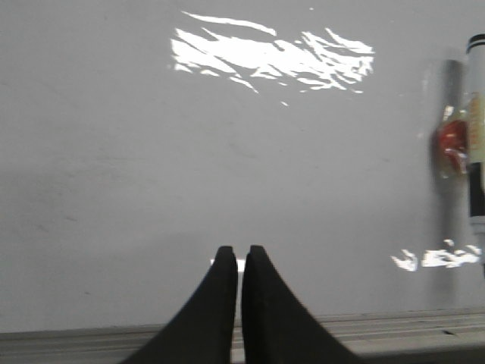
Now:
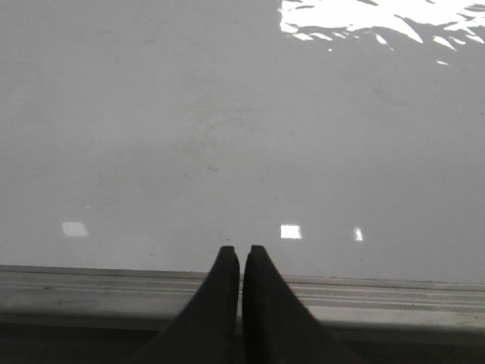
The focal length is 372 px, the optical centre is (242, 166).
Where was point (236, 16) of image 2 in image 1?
[100, 67]
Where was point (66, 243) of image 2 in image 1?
out of view
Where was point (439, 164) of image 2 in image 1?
[283, 208]
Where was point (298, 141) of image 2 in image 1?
[161, 189]
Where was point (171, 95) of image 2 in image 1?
[26, 141]
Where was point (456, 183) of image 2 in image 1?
[297, 224]
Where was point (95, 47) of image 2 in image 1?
out of view
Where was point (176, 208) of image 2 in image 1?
[27, 261]
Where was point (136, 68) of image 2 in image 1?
out of view
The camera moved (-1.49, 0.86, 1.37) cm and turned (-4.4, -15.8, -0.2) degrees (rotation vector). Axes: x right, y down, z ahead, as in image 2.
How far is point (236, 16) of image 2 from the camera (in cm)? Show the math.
In image 1: (100, 67)
Lens distortion: small
Without the rotation = (100, 67) rotated by (4.4, 15.8, 0.2) degrees = (207, 43)
Disparity in x = 207 - 236 = -29 px
Pixels from centre = 207 - 242 = -35 px
Depth = (focal length × move right - pixels from centre × move ahead) / disparity = (372 × (-1.49) - (-35) × 1.37) / (-29) = (-554.28 - (-47.95)) / (-29) = -506.33 / (-29) = 17.5 cm
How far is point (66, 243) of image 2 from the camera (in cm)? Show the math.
In image 1: out of view, so can't triangulate
Estimated depth ≈ 18.0 cm
